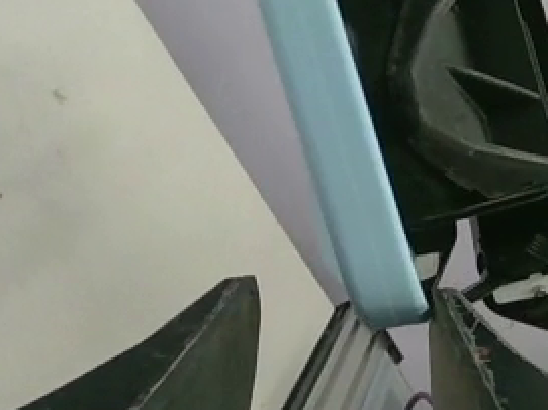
Could you work out the distance between the spot at pixel [245, 235] and the spot at pixel [292, 394] (centimeters)? Number only.

15.7

What's the distance from my viewpoint to the spot at pixel [245, 235] (centimeters)? Number only.

76.6

Is the spot at pixel [292, 394] out past 100 cm from the camera?

No

Which is nearest the camera out of the spot at pixel [251, 261] and the spot at pixel [35, 97]?

spot at pixel [35, 97]

Does the spot at pixel [468, 13] appear closer to the camera than the spot at pixel [43, 386] in this picture?

Yes

